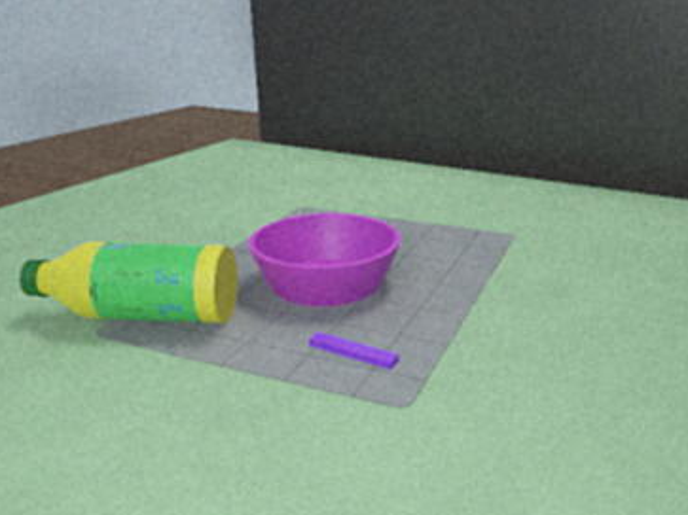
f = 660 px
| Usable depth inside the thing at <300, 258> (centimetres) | 4.0 cm |
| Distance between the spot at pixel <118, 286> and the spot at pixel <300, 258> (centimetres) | 18.2 cm |
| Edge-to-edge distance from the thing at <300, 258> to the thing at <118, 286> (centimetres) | 1.5 cm |
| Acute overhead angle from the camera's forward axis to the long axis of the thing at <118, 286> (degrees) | 82 degrees |
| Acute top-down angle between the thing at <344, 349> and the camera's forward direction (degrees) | 58 degrees |
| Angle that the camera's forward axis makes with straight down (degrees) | 67 degrees |
